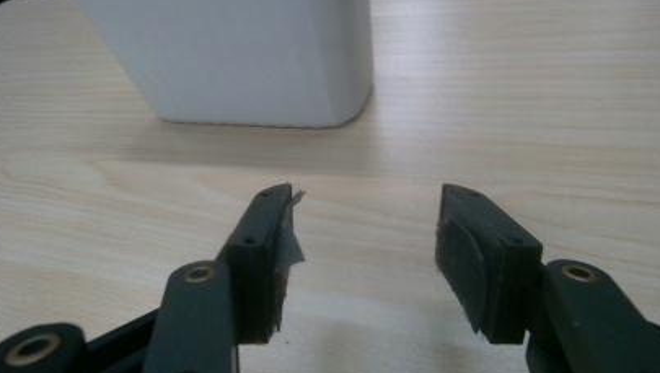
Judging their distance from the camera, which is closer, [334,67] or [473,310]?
[473,310]

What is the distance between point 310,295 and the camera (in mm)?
135

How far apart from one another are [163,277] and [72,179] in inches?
4.27

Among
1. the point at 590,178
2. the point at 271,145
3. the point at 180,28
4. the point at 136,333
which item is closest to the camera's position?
the point at 136,333

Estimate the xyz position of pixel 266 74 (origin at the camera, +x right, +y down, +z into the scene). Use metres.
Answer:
(-0.032, -0.057, 0.178)

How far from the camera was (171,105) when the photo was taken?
8.50 inches

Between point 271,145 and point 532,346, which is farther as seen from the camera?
point 271,145

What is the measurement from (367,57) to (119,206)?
15.5cm

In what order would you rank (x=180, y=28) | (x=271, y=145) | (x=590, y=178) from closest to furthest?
1. (x=590, y=178)
2. (x=180, y=28)
3. (x=271, y=145)

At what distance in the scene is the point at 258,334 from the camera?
7.4 centimetres

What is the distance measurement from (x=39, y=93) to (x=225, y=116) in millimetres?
206

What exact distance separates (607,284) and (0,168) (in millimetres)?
316

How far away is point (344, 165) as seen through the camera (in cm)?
17.9

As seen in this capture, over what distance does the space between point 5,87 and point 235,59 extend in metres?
0.284

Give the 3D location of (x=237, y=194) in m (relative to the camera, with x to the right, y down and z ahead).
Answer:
(-0.047, 0.004, 0.178)

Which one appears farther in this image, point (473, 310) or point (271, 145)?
point (271, 145)

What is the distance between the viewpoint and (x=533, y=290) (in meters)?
0.070

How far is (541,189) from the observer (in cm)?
14.8

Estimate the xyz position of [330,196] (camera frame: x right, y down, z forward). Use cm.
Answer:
(0.0, 0.5, 16.7)

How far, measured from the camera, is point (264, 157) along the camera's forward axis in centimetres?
19.4

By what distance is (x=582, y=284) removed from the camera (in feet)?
0.204

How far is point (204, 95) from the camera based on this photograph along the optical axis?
0.202m
